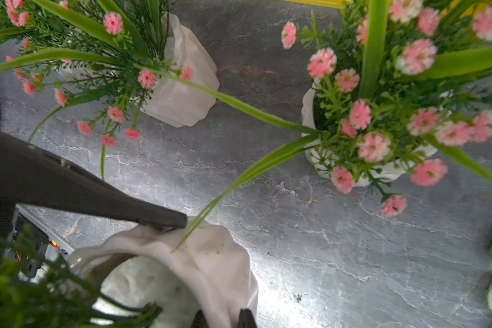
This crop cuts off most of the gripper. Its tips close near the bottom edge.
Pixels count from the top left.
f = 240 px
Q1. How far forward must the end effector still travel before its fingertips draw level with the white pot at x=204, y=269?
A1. Depth-wise, along the approach, the white pot at x=204, y=269 lies in front of the fingers by 0.6 cm.

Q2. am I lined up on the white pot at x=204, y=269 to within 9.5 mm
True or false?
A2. false

